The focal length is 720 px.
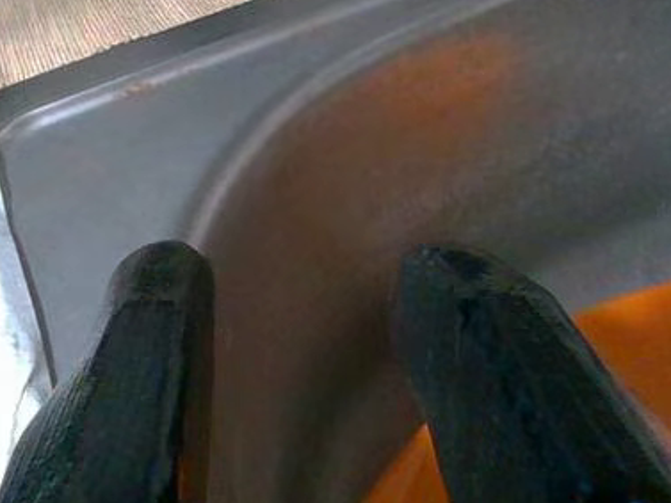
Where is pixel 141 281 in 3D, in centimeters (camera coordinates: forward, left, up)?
(8.5, 2.4, -0.3)

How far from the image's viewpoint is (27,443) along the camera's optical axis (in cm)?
6.4

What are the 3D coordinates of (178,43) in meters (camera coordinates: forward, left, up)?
(0.202, 0.046, 0.061)

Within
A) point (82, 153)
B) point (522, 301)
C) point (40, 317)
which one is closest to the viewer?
point (522, 301)

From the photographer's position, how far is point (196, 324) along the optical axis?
77 millimetres

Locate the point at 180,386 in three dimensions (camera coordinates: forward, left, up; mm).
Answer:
(67, 15, -13)

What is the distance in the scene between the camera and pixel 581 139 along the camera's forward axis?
279mm

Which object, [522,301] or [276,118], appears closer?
[522,301]

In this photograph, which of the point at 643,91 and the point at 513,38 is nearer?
the point at 513,38

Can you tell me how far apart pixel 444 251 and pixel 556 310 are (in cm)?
2.0

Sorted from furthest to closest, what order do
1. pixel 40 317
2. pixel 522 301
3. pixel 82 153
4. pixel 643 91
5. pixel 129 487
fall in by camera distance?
pixel 643 91 > pixel 82 153 > pixel 40 317 > pixel 522 301 > pixel 129 487

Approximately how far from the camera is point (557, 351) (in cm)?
7.4

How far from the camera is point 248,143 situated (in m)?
0.180

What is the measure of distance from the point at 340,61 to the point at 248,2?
0.040 meters

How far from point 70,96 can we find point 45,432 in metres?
0.144

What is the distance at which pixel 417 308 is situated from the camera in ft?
0.319

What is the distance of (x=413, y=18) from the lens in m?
0.209

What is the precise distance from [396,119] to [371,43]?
26 millimetres

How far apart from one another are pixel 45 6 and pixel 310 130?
108 mm

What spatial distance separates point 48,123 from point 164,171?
0.039 meters

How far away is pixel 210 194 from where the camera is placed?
16.7cm

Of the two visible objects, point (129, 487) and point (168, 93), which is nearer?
point (129, 487)

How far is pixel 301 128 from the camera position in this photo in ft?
0.634
